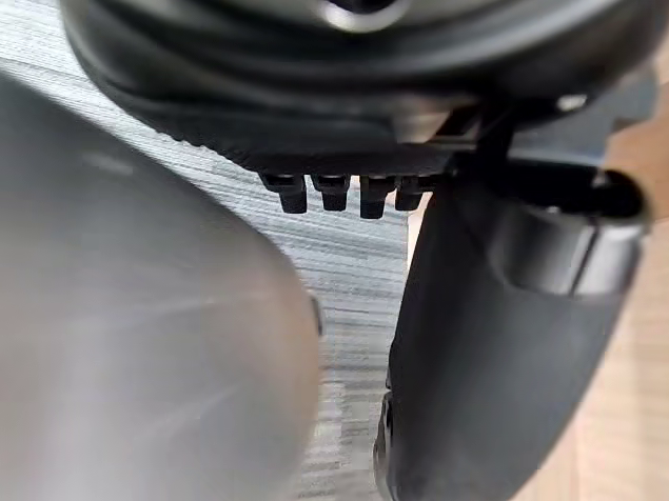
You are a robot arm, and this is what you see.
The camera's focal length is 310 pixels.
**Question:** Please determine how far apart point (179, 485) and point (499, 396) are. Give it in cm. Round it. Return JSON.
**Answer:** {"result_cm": 7}

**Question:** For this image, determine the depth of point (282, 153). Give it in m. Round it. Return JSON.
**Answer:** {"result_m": 0.06}

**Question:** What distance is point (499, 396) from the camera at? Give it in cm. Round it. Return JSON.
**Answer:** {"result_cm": 5}

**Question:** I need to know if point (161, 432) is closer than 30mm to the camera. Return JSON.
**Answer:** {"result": false}

